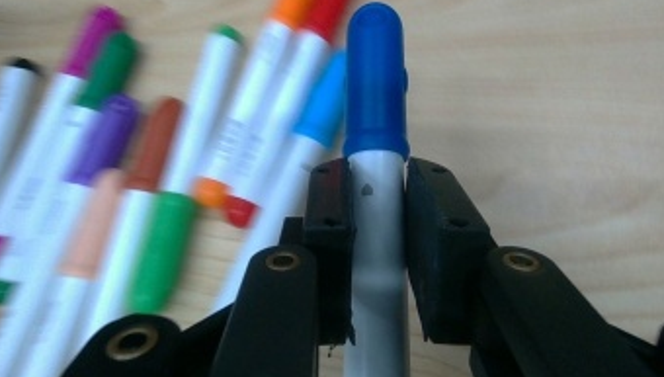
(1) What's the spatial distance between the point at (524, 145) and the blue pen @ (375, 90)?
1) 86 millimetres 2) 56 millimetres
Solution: 1) 86 millimetres
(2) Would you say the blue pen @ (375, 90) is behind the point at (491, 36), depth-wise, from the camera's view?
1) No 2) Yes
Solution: 1) No
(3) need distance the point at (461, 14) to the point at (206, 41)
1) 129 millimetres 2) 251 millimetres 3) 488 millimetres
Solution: 1) 129 millimetres
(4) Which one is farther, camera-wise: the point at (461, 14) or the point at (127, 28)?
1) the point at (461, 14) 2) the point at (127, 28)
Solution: 2) the point at (127, 28)
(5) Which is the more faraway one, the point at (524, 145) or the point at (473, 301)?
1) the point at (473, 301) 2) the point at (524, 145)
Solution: 2) the point at (524, 145)
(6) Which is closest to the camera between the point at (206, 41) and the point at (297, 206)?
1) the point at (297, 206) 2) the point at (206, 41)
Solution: 1) the point at (297, 206)
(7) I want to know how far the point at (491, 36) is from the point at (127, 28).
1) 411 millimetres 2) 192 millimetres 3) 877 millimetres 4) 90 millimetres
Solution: 2) 192 millimetres
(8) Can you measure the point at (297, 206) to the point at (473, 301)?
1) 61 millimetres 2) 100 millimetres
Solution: 2) 100 millimetres
